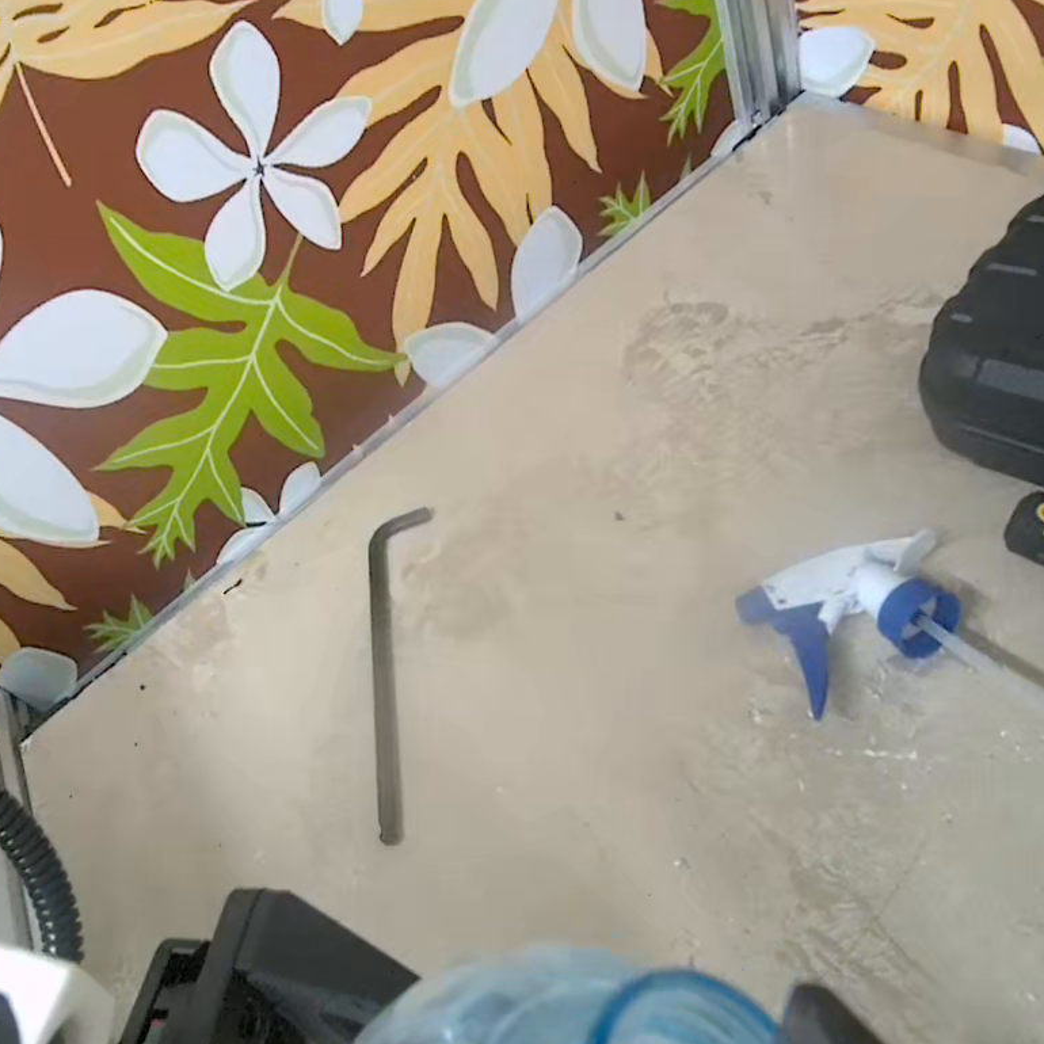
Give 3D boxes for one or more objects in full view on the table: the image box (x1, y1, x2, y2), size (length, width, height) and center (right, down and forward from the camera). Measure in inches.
spray bottle nozzle: [736, 530, 961, 719], [3.4, 2.4, 1.1], [6.0, 1.5, 17.5] in

